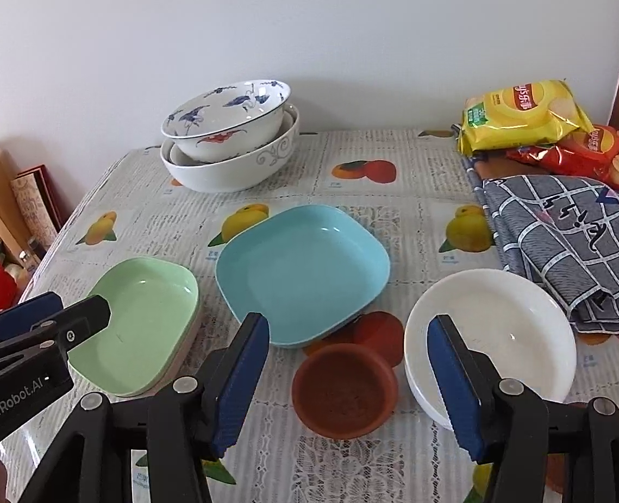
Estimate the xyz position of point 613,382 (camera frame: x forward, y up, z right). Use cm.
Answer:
(18.2, -12.0, 25.5)

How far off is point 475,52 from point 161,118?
54.7 centimetres

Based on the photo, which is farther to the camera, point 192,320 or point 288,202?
point 288,202

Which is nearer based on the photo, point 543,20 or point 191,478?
point 191,478

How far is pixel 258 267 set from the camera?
329 mm

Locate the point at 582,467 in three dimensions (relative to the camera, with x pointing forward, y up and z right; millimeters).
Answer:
(41, -48, 55)

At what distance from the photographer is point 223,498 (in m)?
0.191

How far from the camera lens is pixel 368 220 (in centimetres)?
35.2

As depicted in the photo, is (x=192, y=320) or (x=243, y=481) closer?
(x=243, y=481)

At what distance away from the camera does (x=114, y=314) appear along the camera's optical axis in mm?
309

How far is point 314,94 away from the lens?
488 millimetres

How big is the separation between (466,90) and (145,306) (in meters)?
0.532

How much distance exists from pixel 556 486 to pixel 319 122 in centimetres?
55.6

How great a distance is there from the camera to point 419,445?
20.1 cm

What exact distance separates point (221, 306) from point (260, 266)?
56 millimetres

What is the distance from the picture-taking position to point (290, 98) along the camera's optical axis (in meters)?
0.498

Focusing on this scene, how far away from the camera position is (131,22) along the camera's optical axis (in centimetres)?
41.4

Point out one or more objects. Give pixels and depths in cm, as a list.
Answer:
- blue plate (304, 273): 31.9 cm
- blue-patterned bowl (225, 115): 47.9 cm
- larger white bowl (233, 164): 36.2 cm
- small brown saucer (345, 390): 22.7 cm
- folded checked cloth (598, 240): 25.0 cm
